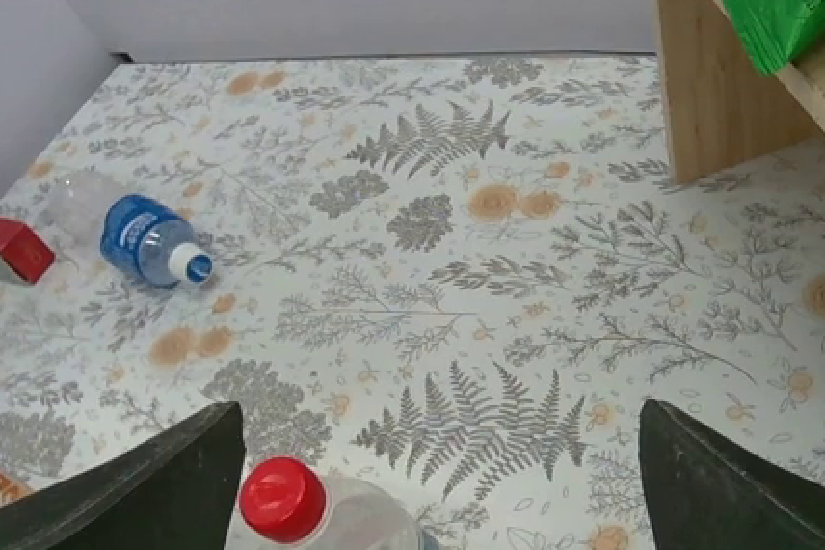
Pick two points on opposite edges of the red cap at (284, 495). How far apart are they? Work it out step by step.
Real size: about 3.0 cm
Endpoints: (265, 534), (301, 463)
Size in the image = sqrt((301 - 265)^2 + (534 - 463)^2) = 80 px
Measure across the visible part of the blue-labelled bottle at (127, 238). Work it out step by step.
Real size: about 6.5 cm
Endpoints: (114, 265), (148, 197)
Size in the image = sqrt((148 - 114)^2 + (265 - 197)^2) = 76 px
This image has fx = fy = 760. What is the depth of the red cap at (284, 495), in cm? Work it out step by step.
Depth = focal length * real size / size in the image = 760 * 3.0 / 80 = 28.5 cm
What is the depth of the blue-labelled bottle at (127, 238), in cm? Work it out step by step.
Depth = focal length * real size / size in the image = 760 * 6.5 / 76 = 65.0 cm
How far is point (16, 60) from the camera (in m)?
0.894
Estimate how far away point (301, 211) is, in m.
0.675
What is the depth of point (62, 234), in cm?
77.6
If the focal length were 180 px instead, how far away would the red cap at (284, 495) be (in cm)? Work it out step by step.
Depth = focal length * real size / size in the image = 180 * 3.0 / 80 = 6.8 cm
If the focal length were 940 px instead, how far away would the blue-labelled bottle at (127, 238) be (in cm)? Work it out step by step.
Depth = focal length * real size / size in the image = 940 * 6.5 / 76 = 80.4 cm
